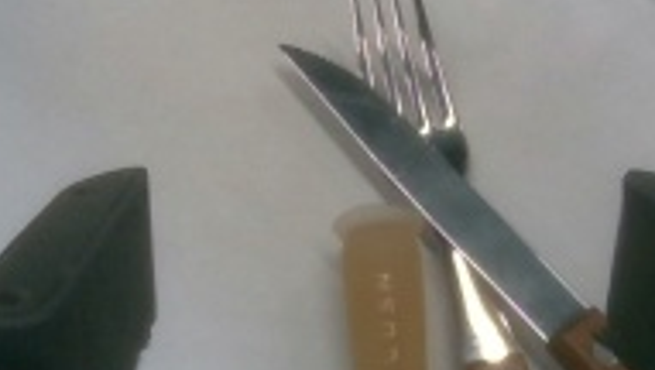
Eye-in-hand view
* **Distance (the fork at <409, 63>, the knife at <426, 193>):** 0.049 m.
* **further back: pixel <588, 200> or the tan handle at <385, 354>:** Pixel <588, 200>.
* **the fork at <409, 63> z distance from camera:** 0.214 m.
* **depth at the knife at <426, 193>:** 0.183 m.
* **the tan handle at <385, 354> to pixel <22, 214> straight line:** 0.107 m.
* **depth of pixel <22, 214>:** 0.199 m.
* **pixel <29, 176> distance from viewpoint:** 0.205 m.
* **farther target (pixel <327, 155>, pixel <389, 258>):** Pixel <327, 155>.
